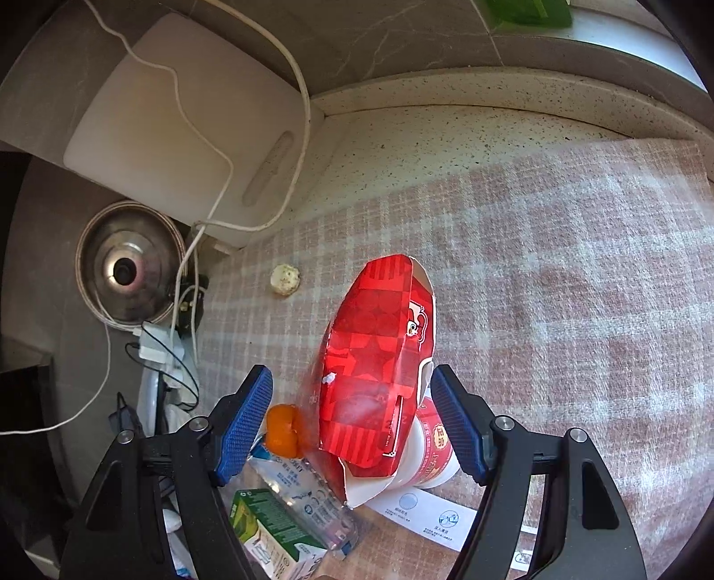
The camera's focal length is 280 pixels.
Q: please estimate depth for the white cup at 435,455
A: Relative to the camera, the white cup at 435,455 sits at a depth of 12.5 cm.
Q: please estimate depth for the red carton at 377,366
A: Relative to the camera, the red carton at 377,366 sits at a depth of 9.0 cm.
Q: please estimate depth for the spot at 400,76
A: Relative to the camera, the spot at 400,76 sits at a depth of 24.0 cm.
Q: please estimate depth for the spot at 369,186
A: Relative to the camera, the spot at 369,186 sits at a depth of 28.3 cm.
Q: please estimate depth for the spot at 289,330
A: Relative to the camera, the spot at 289,330 sits at a depth of 28.2 cm.
Q: please estimate depth for the spot at 361,245
A: Relative to the camera, the spot at 361,245 sits at a depth of 25.3 cm.
